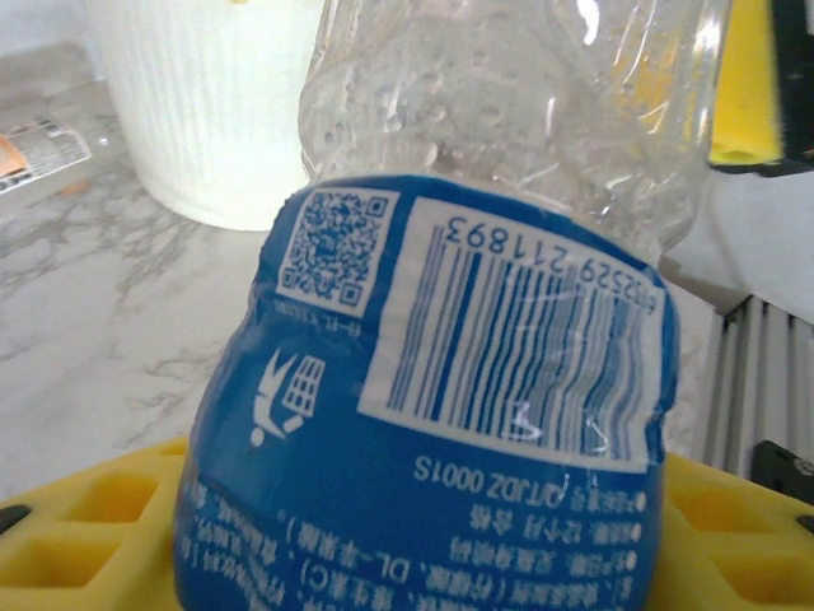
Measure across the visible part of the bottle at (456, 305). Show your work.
True size ≈ 5.5 cm
Edge pixels: (255, 280), (678, 334)
Apparent size = √((678 − 255)² + (334 − 280)²) = 426 px
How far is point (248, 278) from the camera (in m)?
0.417
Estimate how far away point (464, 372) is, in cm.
5.3
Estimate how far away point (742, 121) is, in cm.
15.8
